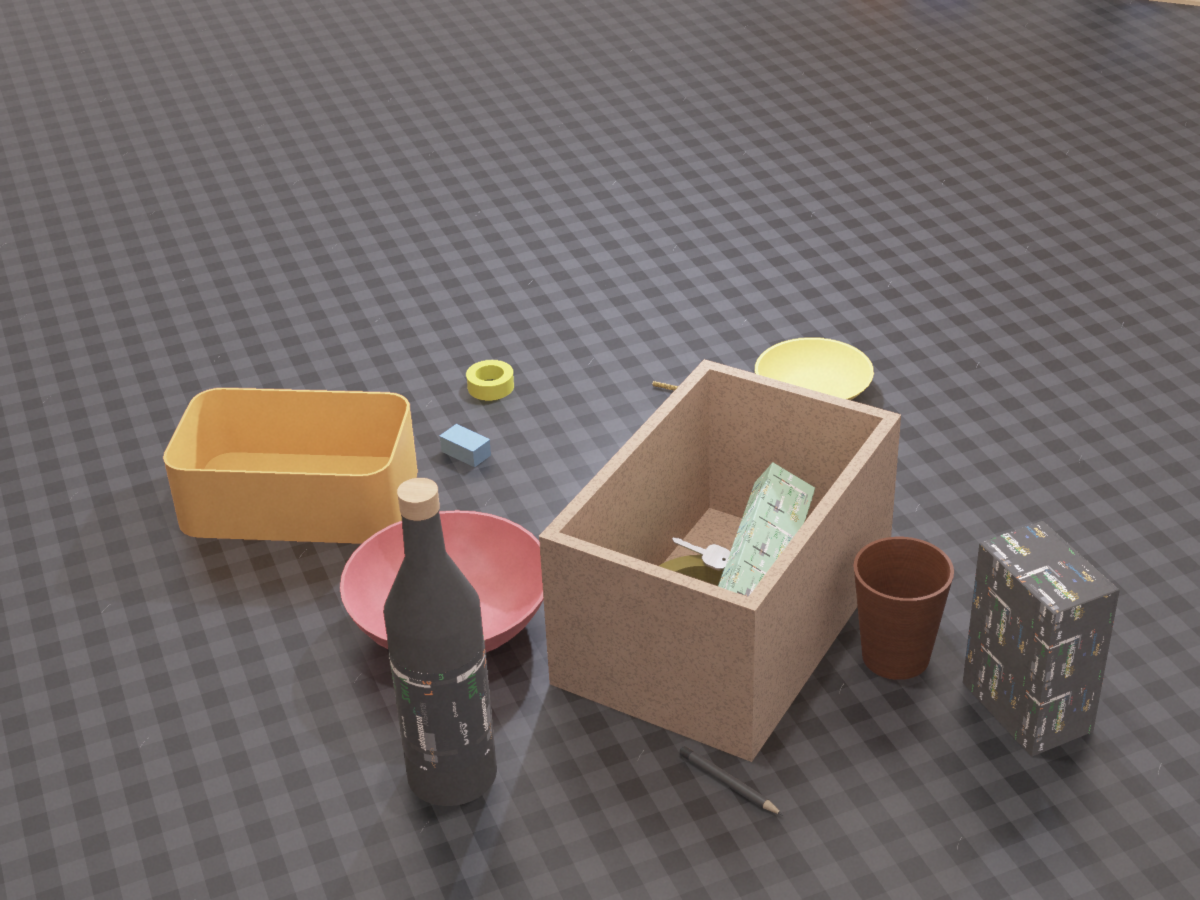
<question>How far away from the viewer does the bowl at (818, 366) sit (feet)? A rough figure will do.</question>
<answer>6 ft.</answer>
<question>Give me the depth of the block at (465, 445). (Unit: feet) A rough figure will do.</question>
<answer>6 ft.</answer>
<question>Which of the two, the surface at (526, 228) or the surface at (577, 612), is further from the camera?</question>
<answer>The surface at (526, 228).</answer>
<question>Estimate how far from the lens the surface at (860, 361) is. (Unit: feet) A rough figure will do.</question>
<answer>6 ft.</answer>
